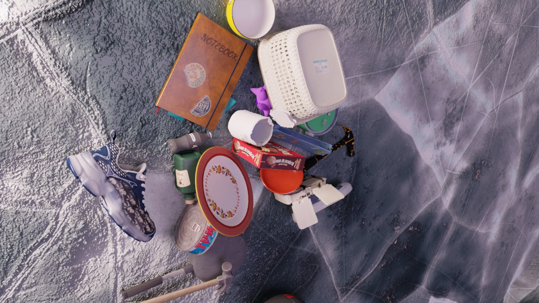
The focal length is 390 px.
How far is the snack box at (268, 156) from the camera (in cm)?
100.7
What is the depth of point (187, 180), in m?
0.928
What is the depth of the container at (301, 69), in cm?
96.1
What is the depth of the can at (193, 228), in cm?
97.3
